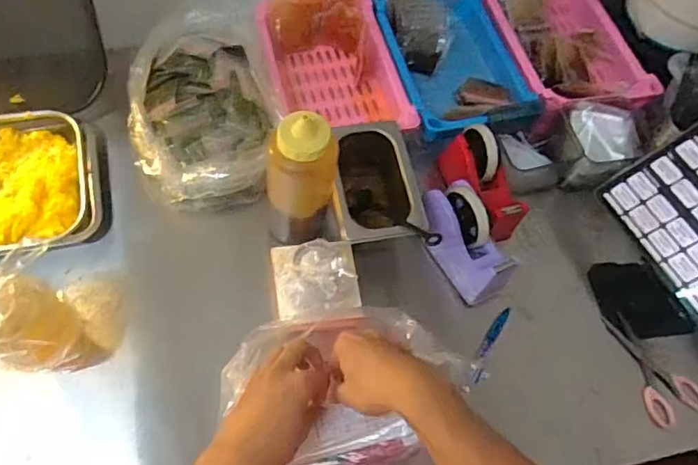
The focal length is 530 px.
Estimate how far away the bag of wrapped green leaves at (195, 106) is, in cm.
78.7
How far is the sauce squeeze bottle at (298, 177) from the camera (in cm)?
67.0
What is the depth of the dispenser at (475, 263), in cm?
72.3
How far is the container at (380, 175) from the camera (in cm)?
74.1
